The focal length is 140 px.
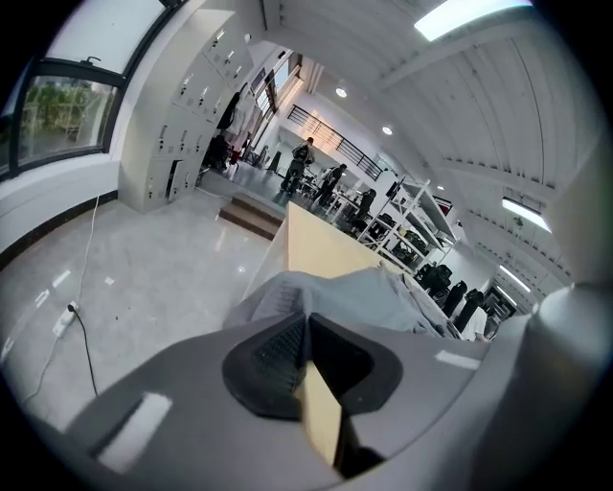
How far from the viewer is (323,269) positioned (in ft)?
0.86

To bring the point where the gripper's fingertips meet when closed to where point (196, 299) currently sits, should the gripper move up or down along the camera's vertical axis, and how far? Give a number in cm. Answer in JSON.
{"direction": "down", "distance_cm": 28.9}

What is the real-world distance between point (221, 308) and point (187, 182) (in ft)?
5.11

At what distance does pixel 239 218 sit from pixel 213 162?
4.676 ft

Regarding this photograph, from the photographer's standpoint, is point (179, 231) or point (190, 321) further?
point (179, 231)

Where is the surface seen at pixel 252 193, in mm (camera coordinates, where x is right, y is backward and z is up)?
(-863, -2245, 832)

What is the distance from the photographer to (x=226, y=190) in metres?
2.11

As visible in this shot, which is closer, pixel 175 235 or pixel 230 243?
pixel 175 235

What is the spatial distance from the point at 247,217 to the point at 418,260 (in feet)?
13.14

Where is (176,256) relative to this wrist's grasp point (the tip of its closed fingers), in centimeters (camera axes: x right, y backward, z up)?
(-96.0, -76.1, -4.3)

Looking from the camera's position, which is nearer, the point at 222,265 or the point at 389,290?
the point at 389,290

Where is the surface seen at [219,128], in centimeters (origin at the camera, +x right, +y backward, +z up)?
(-127.8, -165.1, 174.4)

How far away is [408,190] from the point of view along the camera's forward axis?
2338 mm

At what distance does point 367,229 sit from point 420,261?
195.7 centimetres

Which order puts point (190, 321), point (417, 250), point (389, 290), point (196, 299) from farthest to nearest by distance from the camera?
point (417, 250) → point (196, 299) → point (190, 321) → point (389, 290)

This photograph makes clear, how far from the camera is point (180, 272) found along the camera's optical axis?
0.79 meters

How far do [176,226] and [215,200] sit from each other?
3.088 ft

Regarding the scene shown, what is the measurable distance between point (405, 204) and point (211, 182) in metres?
3.24

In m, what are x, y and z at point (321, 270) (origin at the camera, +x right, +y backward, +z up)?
(0.030, -0.256, -0.049)

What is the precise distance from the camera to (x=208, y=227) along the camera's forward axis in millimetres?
1338

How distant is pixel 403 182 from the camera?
224.0 centimetres

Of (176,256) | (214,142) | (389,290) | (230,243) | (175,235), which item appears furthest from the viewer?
(214,142)

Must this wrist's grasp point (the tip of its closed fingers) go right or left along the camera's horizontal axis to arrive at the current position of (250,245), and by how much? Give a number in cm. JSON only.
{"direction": "left", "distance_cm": 59.1}

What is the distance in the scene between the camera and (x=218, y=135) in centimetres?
183.0

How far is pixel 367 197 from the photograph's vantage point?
2.94 meters

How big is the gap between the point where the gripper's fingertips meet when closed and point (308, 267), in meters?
0.13

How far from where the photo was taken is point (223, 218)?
1.62m
